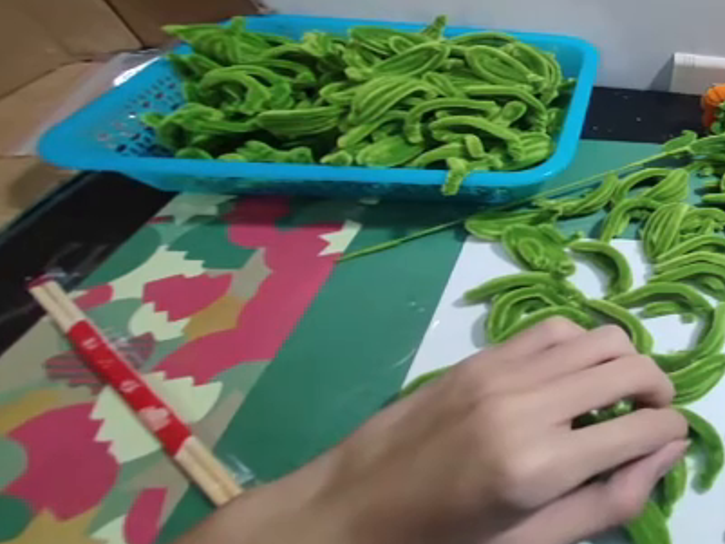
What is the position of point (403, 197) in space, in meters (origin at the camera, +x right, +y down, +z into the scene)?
(0.015, -0.058, 0.432)

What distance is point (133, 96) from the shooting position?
492mm

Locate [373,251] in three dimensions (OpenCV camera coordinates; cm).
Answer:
(0.2, -1.4, 42.1)

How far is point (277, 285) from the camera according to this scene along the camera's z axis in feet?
1.40

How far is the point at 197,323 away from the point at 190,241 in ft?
0.24

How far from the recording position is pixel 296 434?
36.5 cm

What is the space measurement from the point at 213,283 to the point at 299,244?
1.72 inches

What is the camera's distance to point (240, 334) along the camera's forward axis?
0.41m

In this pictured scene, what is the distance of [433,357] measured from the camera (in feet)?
1.21

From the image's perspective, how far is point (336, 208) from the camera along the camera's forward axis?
45.6cm

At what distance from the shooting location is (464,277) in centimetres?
39.3

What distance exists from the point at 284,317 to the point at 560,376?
0.19 metres

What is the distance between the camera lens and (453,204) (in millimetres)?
429

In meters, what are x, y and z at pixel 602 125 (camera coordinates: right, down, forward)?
(0.168, -0.149, 0.485)

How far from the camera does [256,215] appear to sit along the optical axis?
0.47 m

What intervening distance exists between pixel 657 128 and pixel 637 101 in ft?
0.12
